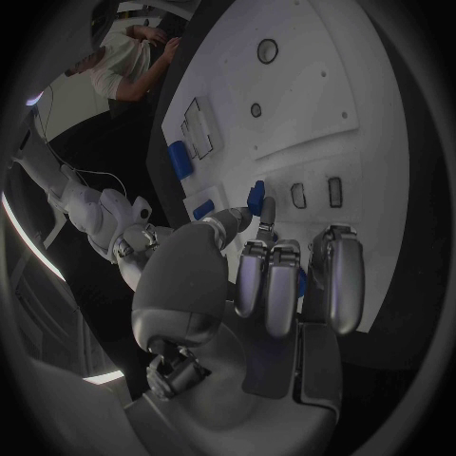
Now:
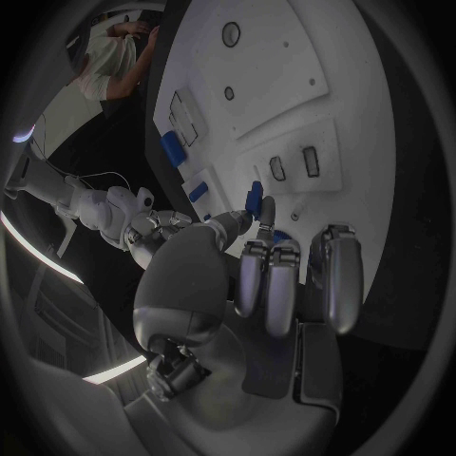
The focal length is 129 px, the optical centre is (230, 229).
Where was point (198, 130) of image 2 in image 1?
[213, 143]
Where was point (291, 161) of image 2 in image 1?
[314, 190]
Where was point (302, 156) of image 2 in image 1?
[327, 186]
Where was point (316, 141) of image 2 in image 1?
[343, 172]
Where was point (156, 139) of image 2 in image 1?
[161, 148]
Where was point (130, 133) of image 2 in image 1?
[133, 139]
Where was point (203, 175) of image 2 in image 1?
[211, 192]
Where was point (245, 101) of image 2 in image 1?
[273, 121]
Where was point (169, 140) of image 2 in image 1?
[177, 149]
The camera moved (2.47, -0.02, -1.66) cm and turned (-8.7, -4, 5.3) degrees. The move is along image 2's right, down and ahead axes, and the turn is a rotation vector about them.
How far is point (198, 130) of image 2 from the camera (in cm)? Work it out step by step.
Same point in image 1: (213, 143)
Lens distortion: too large to triangulate
Estimated depth ≈ 15.9 cm
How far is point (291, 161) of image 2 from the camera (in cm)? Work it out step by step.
Same point in image 1: (314, 190)
Lens distortion: too large to triangulate
Estimated depth ≈ 11.0 cm
